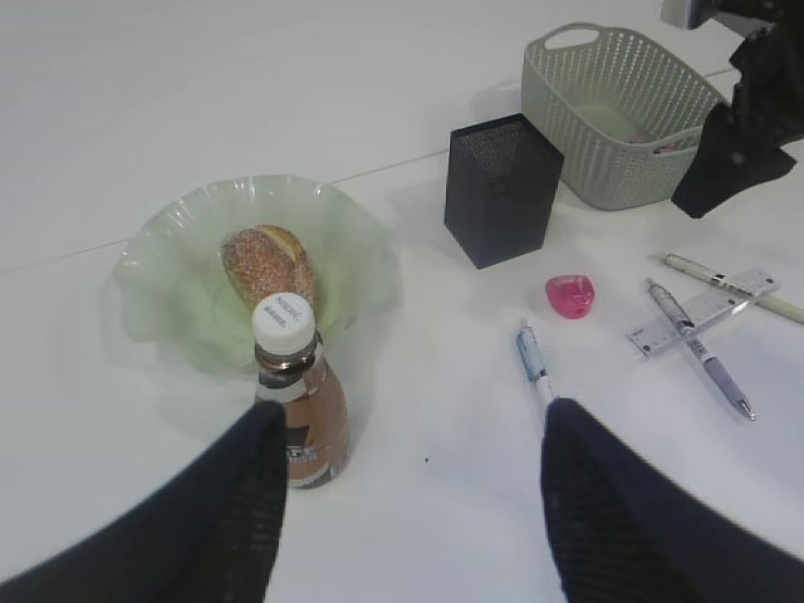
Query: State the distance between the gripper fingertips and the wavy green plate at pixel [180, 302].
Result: I'd put it at 44.6cm.
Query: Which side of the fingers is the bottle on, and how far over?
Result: 6.3cm to the left, roughly.
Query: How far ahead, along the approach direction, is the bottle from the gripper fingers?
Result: Something like 20.2cm.
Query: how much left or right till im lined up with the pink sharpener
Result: It comes to 14.0cm to the right.
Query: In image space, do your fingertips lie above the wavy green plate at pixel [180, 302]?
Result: No.
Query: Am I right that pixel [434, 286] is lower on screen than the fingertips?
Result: No.
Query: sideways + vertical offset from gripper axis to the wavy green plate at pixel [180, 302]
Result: Go 19.3cm to the left and 13.2cm down.
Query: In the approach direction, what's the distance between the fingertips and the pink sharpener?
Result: 39.3cm.
